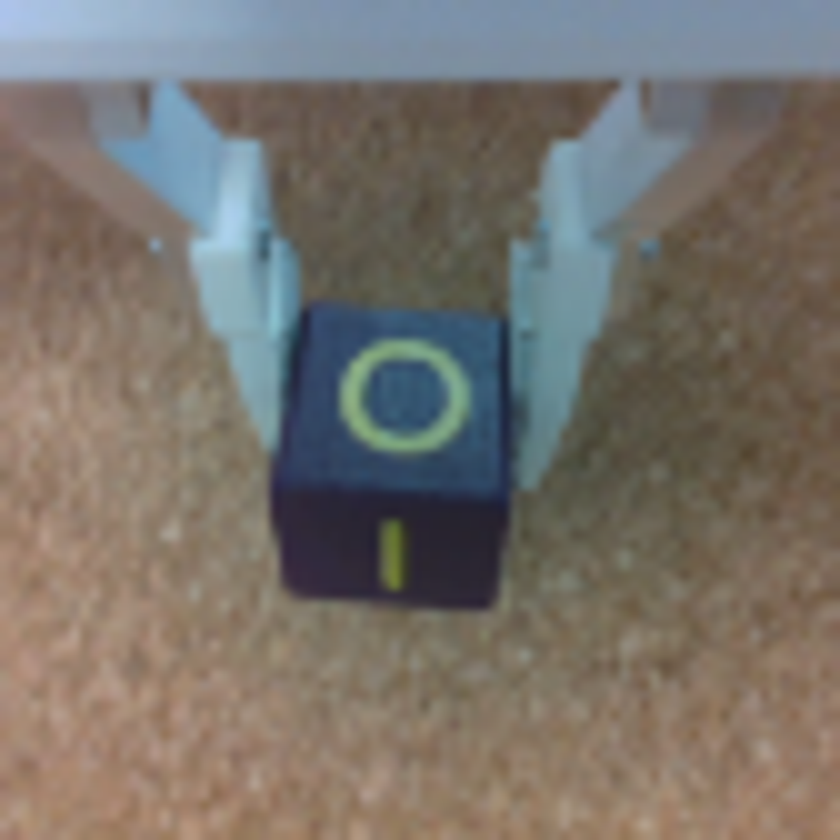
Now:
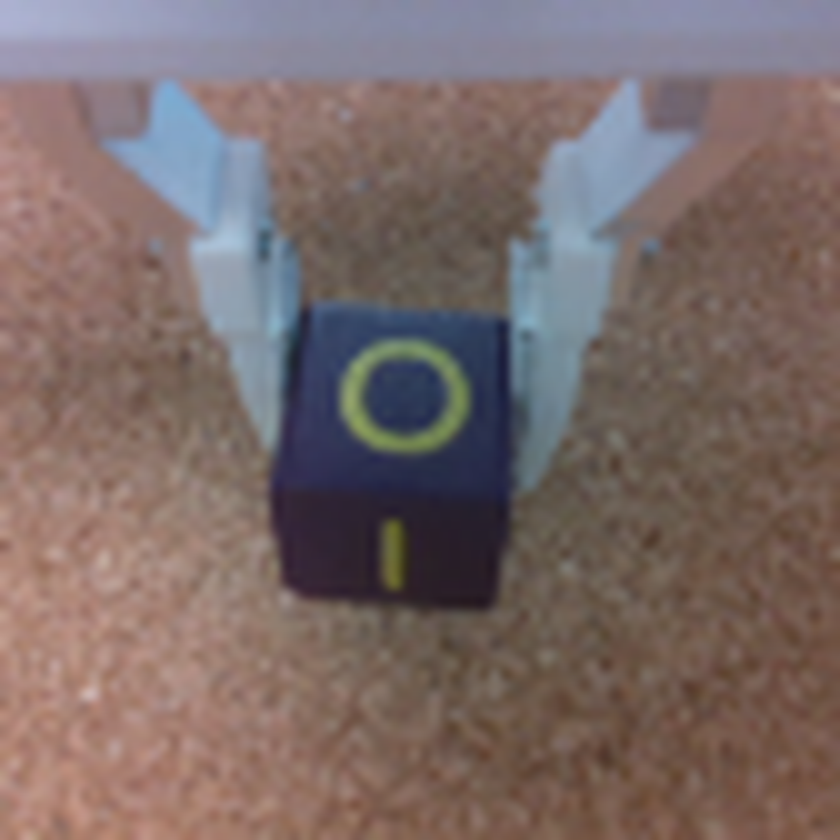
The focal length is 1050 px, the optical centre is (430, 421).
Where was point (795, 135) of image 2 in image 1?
out of view
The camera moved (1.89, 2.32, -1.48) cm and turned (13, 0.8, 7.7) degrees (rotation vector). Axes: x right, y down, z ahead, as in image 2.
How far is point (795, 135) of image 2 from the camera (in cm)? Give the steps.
Same point in image 1: out of view, so can't triangulate
Depth by eye ≈ 32.5 cm
